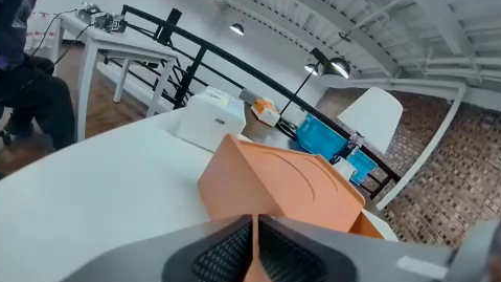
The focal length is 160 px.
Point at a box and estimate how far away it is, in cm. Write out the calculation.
Pixel: (213, 114)
Edge pixels: (185, 108), (241, 131)
Size in the image = √((241 − 185)² + (131 − 108)²) = 61 px
Actual size ≈ 9.1 cm
Depth = focal length × actual size ÷ size in the image = 160 × 9.1 ÷ 61 = 23.9 cm
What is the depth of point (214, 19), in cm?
477.5
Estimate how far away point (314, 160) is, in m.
0.291
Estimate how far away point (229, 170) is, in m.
0.147
